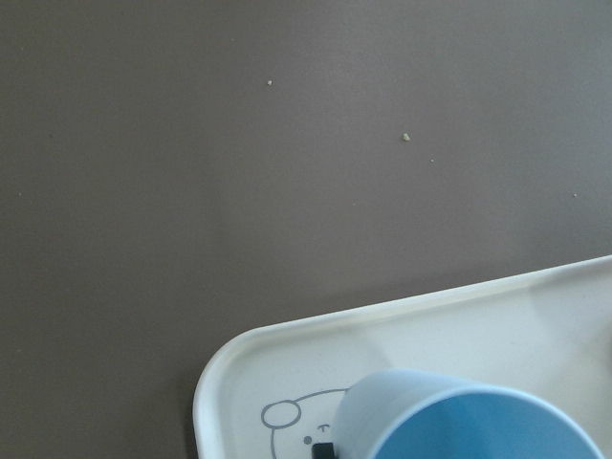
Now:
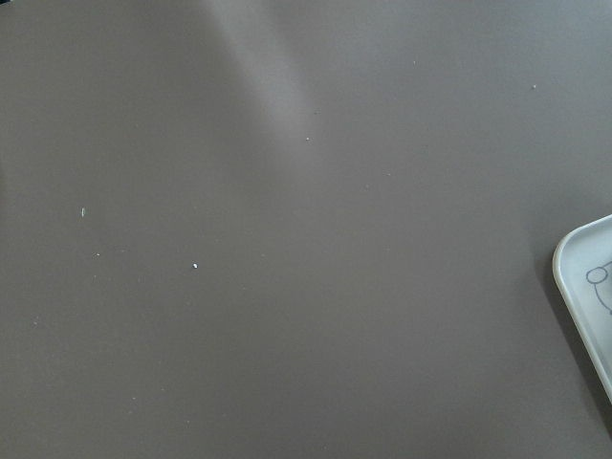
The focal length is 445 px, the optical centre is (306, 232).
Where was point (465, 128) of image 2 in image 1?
[131, 123]
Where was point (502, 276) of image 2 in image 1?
[114, 389]
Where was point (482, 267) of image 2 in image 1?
[81, 366]
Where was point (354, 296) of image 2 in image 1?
out of view
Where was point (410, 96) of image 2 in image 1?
[53, 49]
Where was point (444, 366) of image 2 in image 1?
out of view
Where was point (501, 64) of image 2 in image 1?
[228, 37]
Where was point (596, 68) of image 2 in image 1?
[379, 79]
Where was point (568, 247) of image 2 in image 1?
[241, 357]
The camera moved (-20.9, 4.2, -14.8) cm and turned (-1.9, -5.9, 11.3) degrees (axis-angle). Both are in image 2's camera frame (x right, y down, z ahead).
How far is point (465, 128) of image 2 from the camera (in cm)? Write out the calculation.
Same point in image 1: (131, 123)
Lens distortion: small
With the camera's turn undone = (131, 123) rotated by (1.9, 5.9, -11.3) degrees = (162, 143)
Disparity in x = 162 − 465 = -303 px
Pixels from centre = 162 − 306 = -144 px
Depth = (focal length × move right − pixels from centre × move ahead) / disparity = (445 × (-20.9) − (-144) × (-14.8)) / (-303) = (-9300.5 − 2131.2) / (-303) = -11431.7 / (-303) = 37.7 cm
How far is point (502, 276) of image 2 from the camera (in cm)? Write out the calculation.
Same point in image 1: (114, 389)
Lens distortion: small
With the camera's turn undone = (114, 389) rotated by (1.9, 5.9, -11.3) degrees = (199, 396)
Disparity in x = 199 − 502 = -303 px
Pixels from centre = 199 − 306 = -107 px
Depth = (focal length × move right − pixels from centre × move ahead) / disparity = (445 × (-20.9) − (-107) × (-14.8)) / (-303) = (-9300.5 − 1583.6) / (-303) = -10884.1 / (-303) = 35.9 cm
